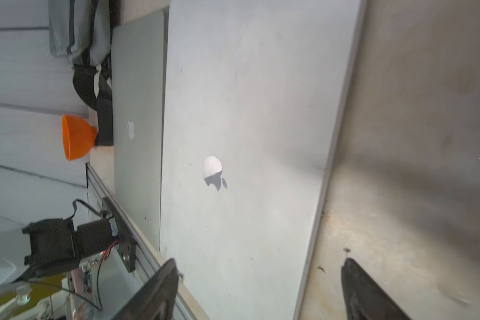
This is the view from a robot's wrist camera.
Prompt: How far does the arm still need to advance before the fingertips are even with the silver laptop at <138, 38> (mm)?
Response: roughly 246 mm

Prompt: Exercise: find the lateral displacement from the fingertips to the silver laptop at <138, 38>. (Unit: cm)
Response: left 16.6 cm

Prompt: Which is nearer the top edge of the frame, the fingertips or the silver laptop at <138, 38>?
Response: the silver laptop at <138, 38>

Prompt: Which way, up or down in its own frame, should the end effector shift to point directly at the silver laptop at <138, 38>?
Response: up

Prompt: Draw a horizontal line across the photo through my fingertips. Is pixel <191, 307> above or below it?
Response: below

